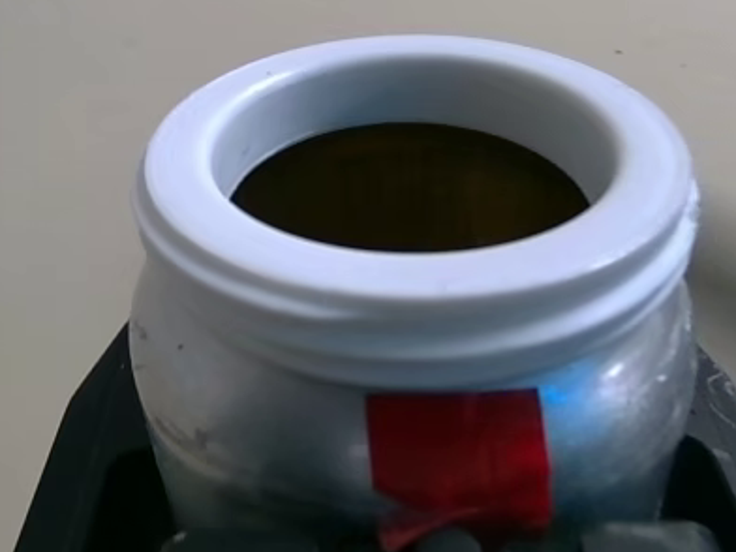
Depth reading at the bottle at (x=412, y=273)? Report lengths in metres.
0.064
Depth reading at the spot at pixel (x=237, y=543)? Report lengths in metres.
0.063
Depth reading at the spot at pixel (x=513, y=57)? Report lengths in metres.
0.093
